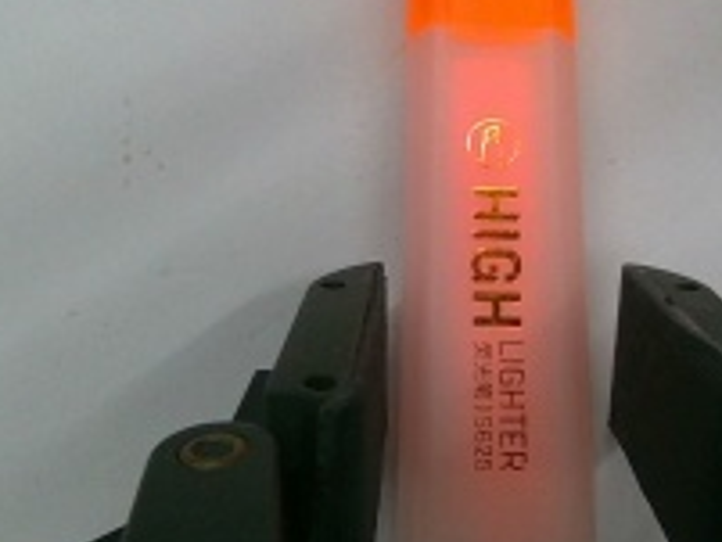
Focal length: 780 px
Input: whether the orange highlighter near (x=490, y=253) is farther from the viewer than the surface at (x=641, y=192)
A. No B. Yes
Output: A
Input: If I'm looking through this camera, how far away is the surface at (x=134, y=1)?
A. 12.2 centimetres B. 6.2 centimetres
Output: A
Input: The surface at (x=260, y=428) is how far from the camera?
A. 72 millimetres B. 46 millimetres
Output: A
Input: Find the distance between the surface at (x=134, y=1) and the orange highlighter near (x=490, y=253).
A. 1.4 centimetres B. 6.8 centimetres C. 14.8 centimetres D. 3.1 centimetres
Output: B
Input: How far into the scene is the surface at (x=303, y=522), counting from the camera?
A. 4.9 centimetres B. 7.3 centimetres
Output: B
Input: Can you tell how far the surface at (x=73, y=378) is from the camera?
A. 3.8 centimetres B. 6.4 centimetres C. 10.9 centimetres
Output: C
